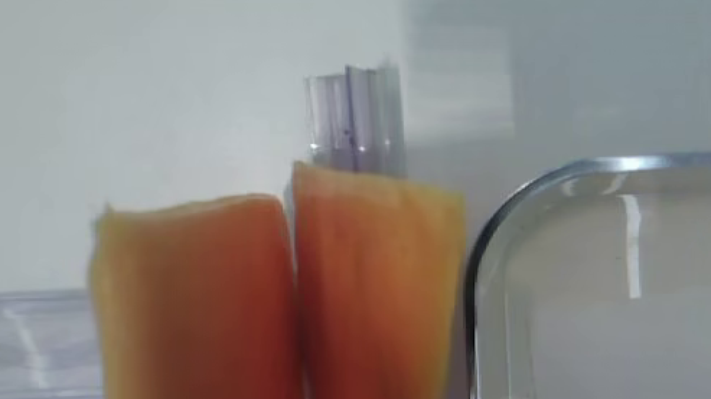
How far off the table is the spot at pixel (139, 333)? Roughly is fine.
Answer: It's 9 centimetres up.
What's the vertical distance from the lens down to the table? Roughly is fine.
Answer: The camera is at 18 centimetres.
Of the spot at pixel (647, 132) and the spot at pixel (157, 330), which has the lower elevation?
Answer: It's the spot at pixel (647, 132).
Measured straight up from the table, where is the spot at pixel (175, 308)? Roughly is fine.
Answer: It's 8 centimetres up.
